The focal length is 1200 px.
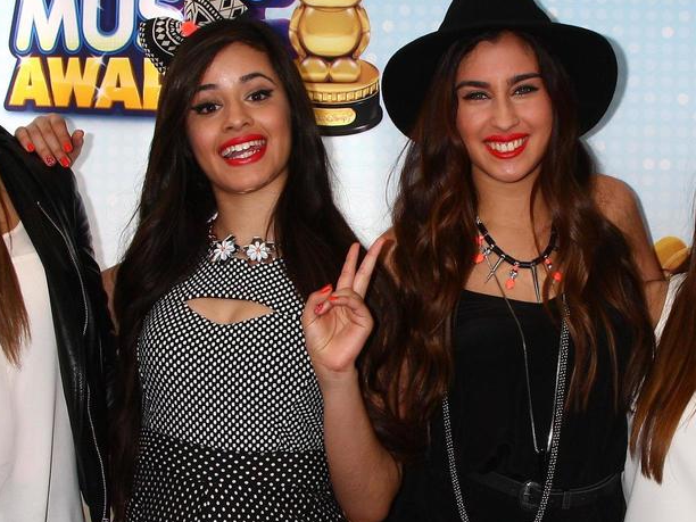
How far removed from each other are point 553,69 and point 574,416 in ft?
2.41

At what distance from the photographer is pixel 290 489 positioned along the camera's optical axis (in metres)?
2.30

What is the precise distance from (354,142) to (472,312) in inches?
39.2

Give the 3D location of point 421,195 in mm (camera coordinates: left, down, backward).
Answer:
(-160, -143, -2600)

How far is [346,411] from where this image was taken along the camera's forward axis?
7.42 ft

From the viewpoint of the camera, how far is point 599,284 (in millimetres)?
2453

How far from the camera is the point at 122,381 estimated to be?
2546 millimetres

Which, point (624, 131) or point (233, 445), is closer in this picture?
point (233, 445)

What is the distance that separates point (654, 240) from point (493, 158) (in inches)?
35.2

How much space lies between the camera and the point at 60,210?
102 inches

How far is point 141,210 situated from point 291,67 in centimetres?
44

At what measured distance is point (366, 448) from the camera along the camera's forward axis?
231cm

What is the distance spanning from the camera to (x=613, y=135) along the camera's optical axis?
3.14m

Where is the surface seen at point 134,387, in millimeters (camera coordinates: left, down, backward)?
(429, 258, -2524)

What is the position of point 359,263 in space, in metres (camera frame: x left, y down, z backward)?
(-0.03, 0.00, -2.43)

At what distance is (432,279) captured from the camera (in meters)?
2.47

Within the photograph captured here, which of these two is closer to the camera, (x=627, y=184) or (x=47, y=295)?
(x=47, y=295)

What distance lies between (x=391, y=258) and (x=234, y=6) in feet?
2.10

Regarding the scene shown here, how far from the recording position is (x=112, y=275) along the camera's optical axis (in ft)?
9.16

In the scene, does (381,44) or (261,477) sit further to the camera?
(381,44)

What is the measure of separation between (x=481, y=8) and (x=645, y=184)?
0.83 metres
